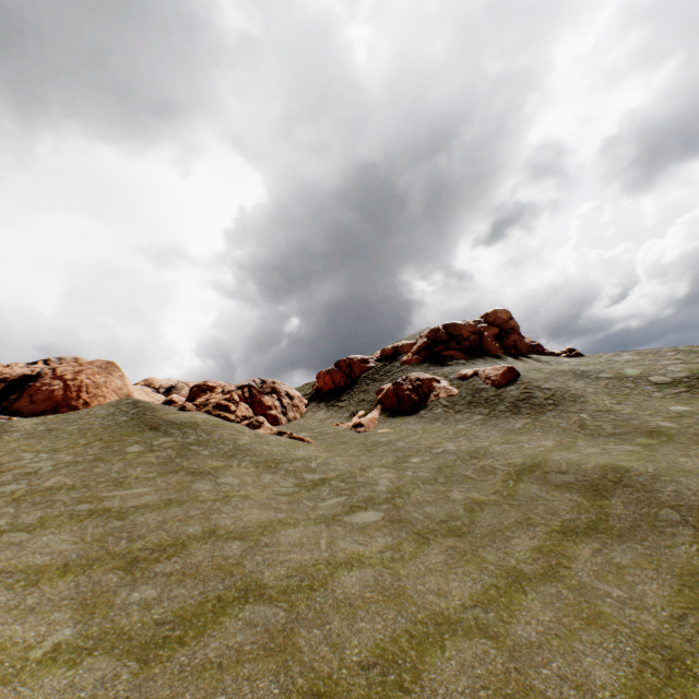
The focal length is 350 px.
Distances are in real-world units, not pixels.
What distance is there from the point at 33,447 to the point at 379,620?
69.9 feet

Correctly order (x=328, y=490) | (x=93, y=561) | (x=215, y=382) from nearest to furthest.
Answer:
(x=93, y=561) < (x=328, y=490) < (x=215, y=382)

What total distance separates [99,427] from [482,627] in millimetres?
24629

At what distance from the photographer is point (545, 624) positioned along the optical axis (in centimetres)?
783

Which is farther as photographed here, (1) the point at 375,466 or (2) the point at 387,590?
(1) the point at 375,466

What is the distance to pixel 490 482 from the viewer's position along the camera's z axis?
15.4 metres

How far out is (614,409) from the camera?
21922mm

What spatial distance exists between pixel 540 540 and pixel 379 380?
2842cm

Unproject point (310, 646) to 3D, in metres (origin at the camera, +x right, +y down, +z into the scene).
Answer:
(-0.80, 6.10, 7.19)

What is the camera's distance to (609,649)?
705 cm

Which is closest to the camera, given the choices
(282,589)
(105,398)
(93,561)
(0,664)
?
(0,664)

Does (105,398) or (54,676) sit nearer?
(54,676)

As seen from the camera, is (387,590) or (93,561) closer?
(387,590)

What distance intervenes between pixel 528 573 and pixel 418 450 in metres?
11.4

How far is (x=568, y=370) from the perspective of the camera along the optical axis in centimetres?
3003

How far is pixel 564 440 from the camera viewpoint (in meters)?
18.8

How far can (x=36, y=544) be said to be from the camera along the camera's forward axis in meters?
10.3

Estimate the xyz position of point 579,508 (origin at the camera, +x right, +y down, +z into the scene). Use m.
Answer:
(8.10, 5.60, 12.32)

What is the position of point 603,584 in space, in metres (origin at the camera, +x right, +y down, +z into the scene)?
(6.41, 5.95, 8.83)

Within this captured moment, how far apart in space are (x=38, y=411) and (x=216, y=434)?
1796cm

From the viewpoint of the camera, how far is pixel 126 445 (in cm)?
1964

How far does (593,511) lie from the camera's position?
12.0 meters

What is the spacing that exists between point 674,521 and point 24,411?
4033 centimetres
